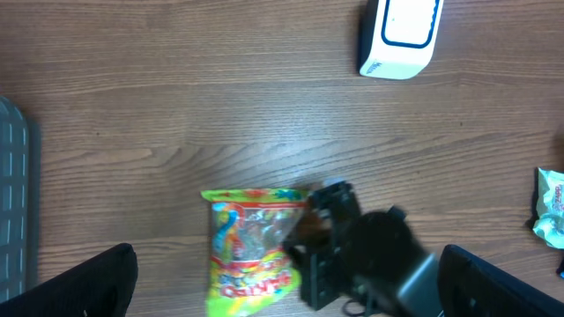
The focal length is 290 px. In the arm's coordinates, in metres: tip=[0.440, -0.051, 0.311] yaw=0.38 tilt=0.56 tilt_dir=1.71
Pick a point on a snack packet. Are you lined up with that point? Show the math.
Snack packet: at (257, 214)
Going straight down, the gripper lands at: (250, 202)
Offset right in the picture ≈ 0.011 m
Offset up in the picture ≈ -0.016 m
Picture right, in the arm's axes = (cos(yaw), sin(yaw)) = (cos(0.38), sin(0.38)) = (0.929, 0.371)
Picture up, in the arm's axes = (-sin(yaw), cos(yaw)) = (-0.371, 0.929)
Move = offset right × picture right + offset up × picture up = 0.011 × (0.929, 0.371) + (-0.016) × (-0.371, 0.929) = (0.016, -0.011) m
Target = tip + move = (0.440, -0.051) + (0.016, -0.011) = (0.456, -0.062) m
Length of the move = √(0.016² + (-0.011)²) = 0.019 m
Lined up (within 0.02 m)? 0.019 < 0.02, so yes
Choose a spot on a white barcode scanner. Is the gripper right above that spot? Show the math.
White barcode scanner: at (400, 21)
Going straight down, the gripper lands at: (250, 202)
Offset right in the picture ≈ 0.189 m
Offset up in the picture ≈ 0.240 m
Picture right, in the arm's axes = (cos(yaw), sin(yaw)) = (cos(0.38), sin(0.38)) = (0.929, 0.371)
Picture up, in the arm's axes = (-sin(yaw), cos(yaw)) = (-0.371, 0.929)
Move = offset right × picture right + offset up × picture up = 0.189 × (0.929, 0.371) + 0.240 × (-0.371, 0.929) = (0.087, 0.293) m
Target = tip + move = (0.440, -0.051) + (0.087, 0.293) = (0.527, 0.242) m
Length of the move = √(0.087² + 0.293²) = 0.306 m
Lined up (within 0.02 m)? 0.306 ≥ 0.02, so no
